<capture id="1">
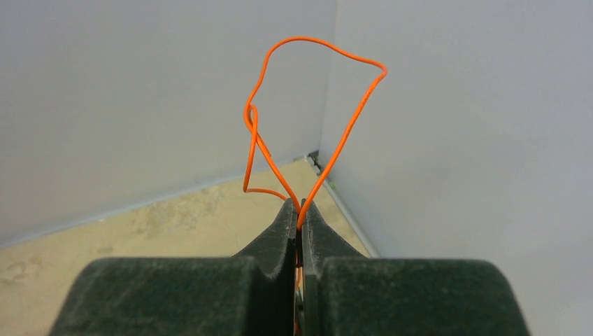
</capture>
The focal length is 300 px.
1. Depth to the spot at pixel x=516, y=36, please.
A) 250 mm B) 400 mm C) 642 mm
A) 250 mm
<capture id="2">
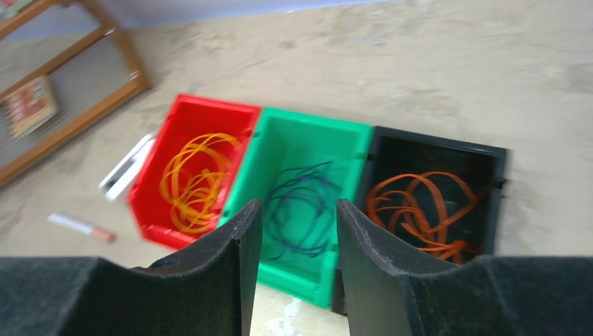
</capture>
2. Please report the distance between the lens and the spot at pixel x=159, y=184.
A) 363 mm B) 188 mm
A) 363 mm
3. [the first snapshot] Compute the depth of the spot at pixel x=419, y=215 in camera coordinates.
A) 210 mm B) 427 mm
B) 427 mm
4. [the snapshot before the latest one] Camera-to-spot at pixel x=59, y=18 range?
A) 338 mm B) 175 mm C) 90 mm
A) 338 mm
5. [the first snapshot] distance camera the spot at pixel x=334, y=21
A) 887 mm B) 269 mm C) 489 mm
C) 489 mm
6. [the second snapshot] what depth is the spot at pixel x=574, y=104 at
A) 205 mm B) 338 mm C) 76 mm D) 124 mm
B) 338 mm
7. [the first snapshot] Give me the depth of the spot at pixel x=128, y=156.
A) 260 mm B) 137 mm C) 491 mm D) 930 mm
C) 491 mm
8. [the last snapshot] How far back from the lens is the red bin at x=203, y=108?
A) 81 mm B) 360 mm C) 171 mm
B) 360 mm
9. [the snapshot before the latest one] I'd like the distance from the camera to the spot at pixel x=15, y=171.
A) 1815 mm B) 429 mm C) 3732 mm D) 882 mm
B) 429 mm
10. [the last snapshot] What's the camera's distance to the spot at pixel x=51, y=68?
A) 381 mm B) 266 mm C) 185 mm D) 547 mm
D) 547 mm
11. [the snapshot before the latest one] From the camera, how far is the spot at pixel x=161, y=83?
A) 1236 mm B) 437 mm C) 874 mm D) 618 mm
B) 437 mm
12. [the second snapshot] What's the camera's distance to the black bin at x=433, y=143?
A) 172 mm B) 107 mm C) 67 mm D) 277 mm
D) 277 mm
